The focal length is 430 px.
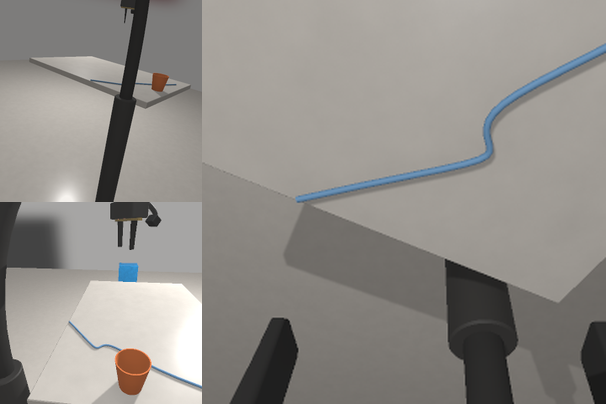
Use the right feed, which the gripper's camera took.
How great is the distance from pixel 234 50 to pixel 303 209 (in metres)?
1.26

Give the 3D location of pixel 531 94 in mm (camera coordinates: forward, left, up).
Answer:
(373, -112, 94)

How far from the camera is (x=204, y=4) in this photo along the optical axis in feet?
1.14

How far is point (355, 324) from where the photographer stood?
6.421ft

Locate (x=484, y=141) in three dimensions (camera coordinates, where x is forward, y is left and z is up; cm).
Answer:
(40.1, -7.6, 5.6)

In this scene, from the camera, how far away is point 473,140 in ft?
1.31

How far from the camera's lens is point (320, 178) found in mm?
434

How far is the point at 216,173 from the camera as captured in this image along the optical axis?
153.1 cm

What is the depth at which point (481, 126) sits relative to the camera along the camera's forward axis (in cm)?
39.2

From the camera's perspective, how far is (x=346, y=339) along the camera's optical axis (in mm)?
2025

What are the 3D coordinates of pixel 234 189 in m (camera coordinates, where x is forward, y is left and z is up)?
(1.565, 0.607, 0.045)

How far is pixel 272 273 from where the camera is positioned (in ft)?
5.90

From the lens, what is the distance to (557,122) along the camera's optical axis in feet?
1.27
